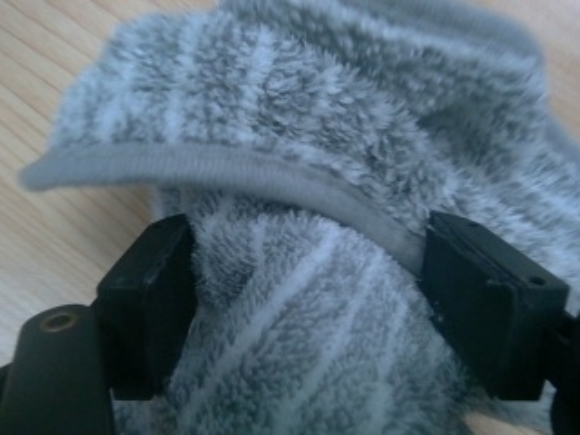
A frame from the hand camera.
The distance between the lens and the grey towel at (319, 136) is 3.4 in.
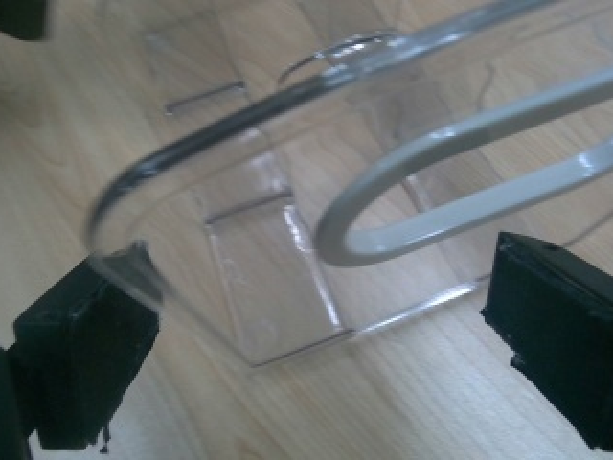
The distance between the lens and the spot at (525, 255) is 3.3 in.
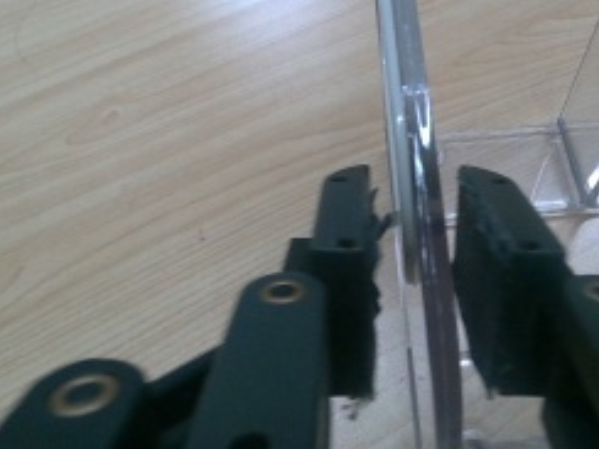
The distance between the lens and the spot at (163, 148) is 10.5 in.
